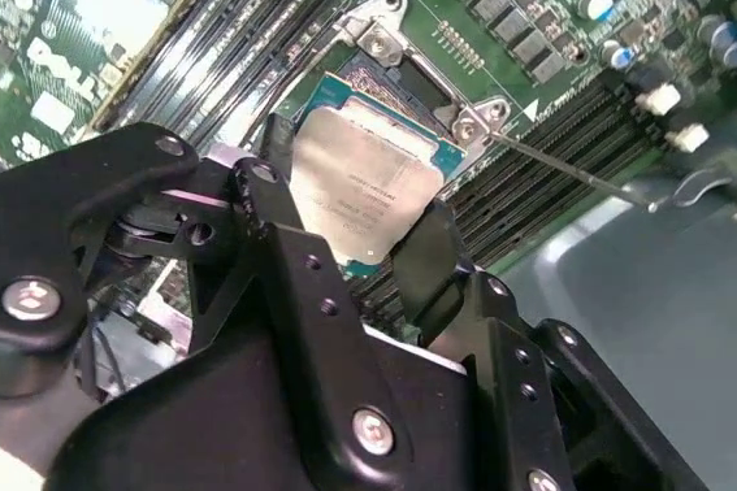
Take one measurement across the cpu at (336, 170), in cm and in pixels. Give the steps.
True size ~ 4.2 cm
Endpoints: (293, 145), (417, 218)
Size in pixels = sqrt((417 - 293)**2 + (218 - 145)**2) = 144 px
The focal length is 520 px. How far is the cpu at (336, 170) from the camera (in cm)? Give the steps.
Distance = focal length * true size / size in pixels = 520 * 4.2 / 144 = 15.2 cm
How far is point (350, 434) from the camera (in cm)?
6.1
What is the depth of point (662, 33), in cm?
17.6
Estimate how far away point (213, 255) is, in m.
0.11
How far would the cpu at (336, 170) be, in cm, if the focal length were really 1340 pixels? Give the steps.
Distance = focal length * true size / size in pixels = 1340 * 4.2 / 144 = 39.1 cm
